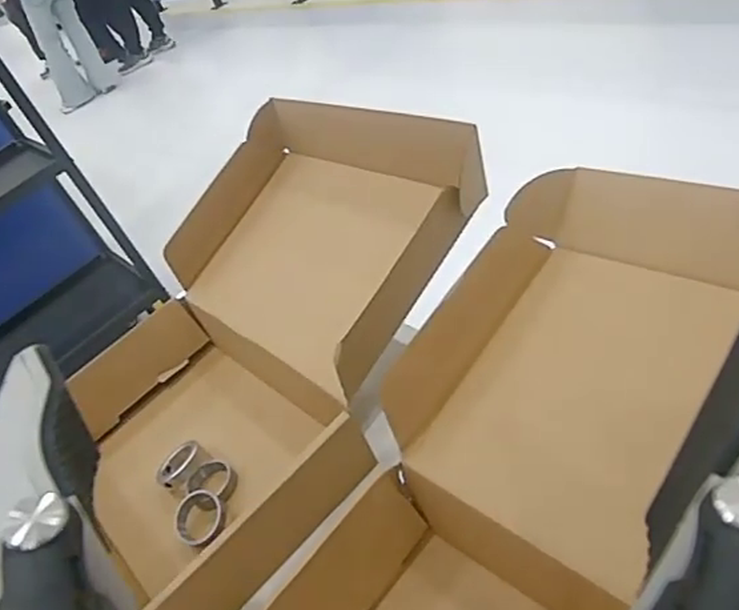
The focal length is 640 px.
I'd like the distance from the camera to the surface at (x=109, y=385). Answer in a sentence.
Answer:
It's 0.689 m away.
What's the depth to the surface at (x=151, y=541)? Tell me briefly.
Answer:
Approximately 0.561 m.
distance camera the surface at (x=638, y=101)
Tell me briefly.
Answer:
Approximately 2.091 m.
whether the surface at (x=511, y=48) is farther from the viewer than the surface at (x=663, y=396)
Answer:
Yes.
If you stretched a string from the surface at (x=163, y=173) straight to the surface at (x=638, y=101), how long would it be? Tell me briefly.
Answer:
Best guess: 2.162 m.
